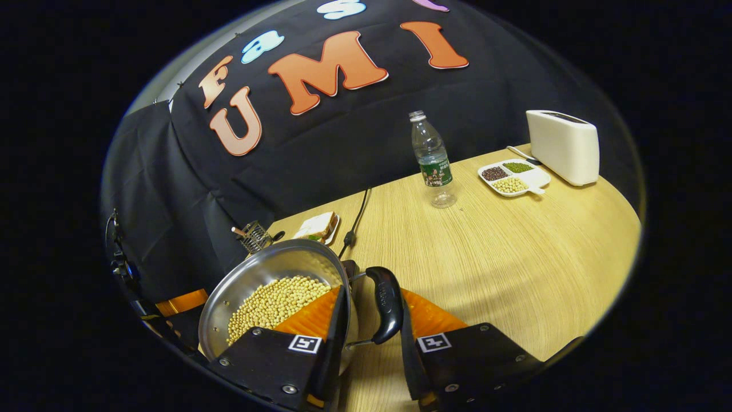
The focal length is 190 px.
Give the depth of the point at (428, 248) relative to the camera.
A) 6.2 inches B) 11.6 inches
B)
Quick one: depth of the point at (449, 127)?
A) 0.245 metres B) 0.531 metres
B)
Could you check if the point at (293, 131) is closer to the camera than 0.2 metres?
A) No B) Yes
A)
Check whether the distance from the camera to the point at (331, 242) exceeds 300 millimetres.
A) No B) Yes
B)
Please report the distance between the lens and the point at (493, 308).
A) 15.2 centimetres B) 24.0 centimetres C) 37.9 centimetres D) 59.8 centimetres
A)
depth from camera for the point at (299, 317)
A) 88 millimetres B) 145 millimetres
A)
